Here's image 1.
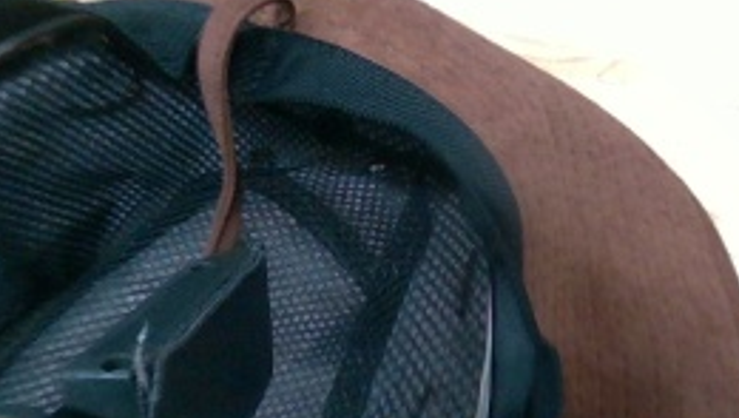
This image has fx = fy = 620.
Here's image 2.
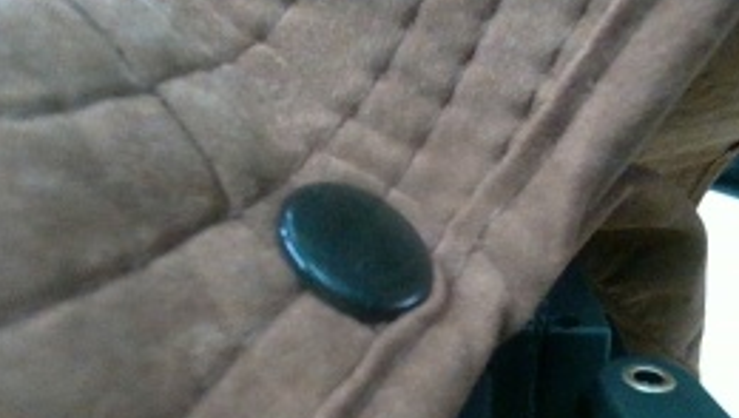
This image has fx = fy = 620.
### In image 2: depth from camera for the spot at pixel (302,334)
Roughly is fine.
7 cm

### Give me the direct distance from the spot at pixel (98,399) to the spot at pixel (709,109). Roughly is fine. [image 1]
23 cm

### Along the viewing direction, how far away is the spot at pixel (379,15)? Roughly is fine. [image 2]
10 cm

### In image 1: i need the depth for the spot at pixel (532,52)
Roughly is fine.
25 cm

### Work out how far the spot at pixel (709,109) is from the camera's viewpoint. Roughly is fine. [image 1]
22 cm

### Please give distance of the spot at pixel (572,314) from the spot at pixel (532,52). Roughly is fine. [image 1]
13 cm

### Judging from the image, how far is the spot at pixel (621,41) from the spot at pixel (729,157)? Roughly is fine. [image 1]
7 cm

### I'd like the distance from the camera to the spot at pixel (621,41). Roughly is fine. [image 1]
25 cm

